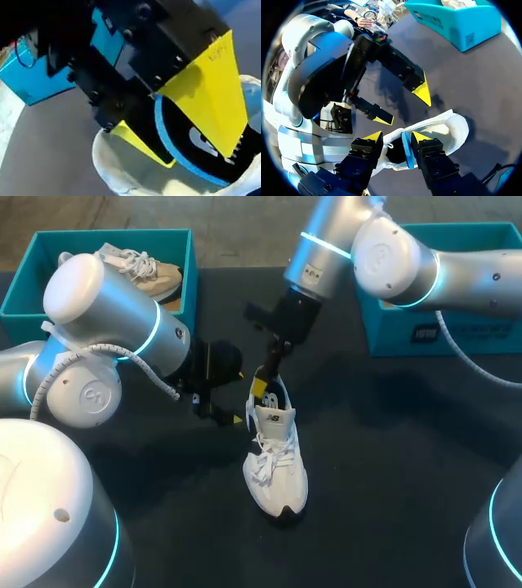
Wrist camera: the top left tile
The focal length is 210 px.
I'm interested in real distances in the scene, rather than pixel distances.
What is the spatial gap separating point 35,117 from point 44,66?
0.439 feet

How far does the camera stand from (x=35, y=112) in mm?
506

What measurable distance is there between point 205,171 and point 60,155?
0.30 meters

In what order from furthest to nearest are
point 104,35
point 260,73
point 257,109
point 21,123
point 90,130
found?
point 21,123, point 104,35, point 90,130, point 260,73, point 257,109

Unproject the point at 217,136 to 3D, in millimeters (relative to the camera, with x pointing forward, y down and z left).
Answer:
(76, 15, -34)

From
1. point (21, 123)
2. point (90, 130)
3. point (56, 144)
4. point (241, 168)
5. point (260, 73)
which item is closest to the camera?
point (241, 168)

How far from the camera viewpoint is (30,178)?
0.36 m

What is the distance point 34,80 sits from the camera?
0.47 meters

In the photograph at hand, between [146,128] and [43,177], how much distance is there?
0.30m

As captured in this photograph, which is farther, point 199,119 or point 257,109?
point 257,109

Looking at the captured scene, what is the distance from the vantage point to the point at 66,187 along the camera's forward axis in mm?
292

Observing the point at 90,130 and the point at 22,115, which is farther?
the point at 22,115

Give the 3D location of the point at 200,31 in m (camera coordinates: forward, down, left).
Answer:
(0.066, -0.023, -0.022)

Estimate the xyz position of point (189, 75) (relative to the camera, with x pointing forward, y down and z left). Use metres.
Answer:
(0.068, -0.008, -0.019)

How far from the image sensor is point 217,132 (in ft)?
0.25

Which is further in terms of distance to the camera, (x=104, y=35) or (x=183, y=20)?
(x=104, y=35)

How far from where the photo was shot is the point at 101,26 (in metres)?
0.41

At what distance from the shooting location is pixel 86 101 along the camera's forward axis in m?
0.41

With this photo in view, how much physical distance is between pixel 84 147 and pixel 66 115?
0.11 meters

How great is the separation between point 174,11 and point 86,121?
32.2 cm

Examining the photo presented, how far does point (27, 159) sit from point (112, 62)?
0.27 meters

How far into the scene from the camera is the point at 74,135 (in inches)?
14.16

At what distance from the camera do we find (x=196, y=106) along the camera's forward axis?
73mm
